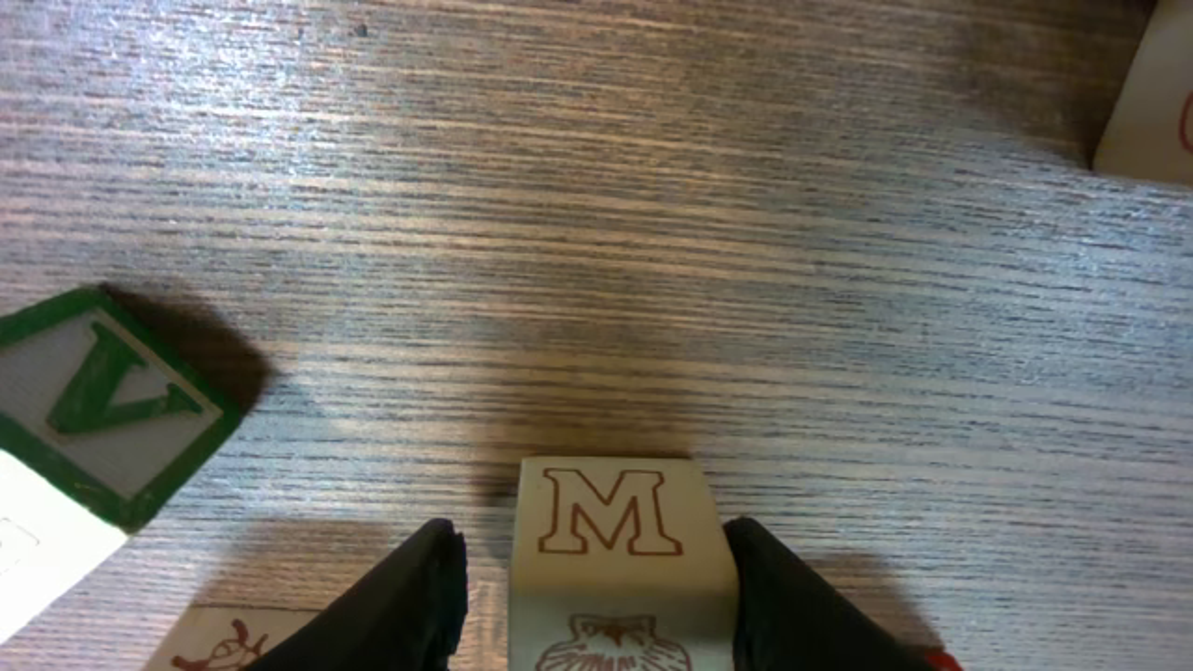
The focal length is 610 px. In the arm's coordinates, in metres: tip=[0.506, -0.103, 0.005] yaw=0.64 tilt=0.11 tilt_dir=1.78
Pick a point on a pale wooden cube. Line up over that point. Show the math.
Pale wooden cube: pixel (623, 569)
Spot straight below the gripper: (594, 551)
Offset right in the picture ≈ 0.004 m
Offset up in the picture ≈ 0.008 m (measured in the arm's xy plane; from this camera angle, the point appears below the landing spot)
Picture right, in the arm's axes = (cos(yaw), sin(yaw)) = (cos(0.64), sin(0.64)) = (0.802, 0.597)
Picture up, in the arm's axes = (-sin(yaw), cos(yaw)) = (-0.597, 0.802)
Move = offset right × picture right + offset up × picture up = 0.004 × (0.802, 0.597) + 0.008 × (-0.597, 0.802) = (-0.002, 0.009) m
New position = tip + move = (0.506, -0.103) + (-0.002, 0.009) = (0.504, -0.094) m
Distance to move = √((-0.002)² + 0.009²) = 0.009 m
Lined up to begin with (within 0.02 m)? 0.009 < 0.02, so yes
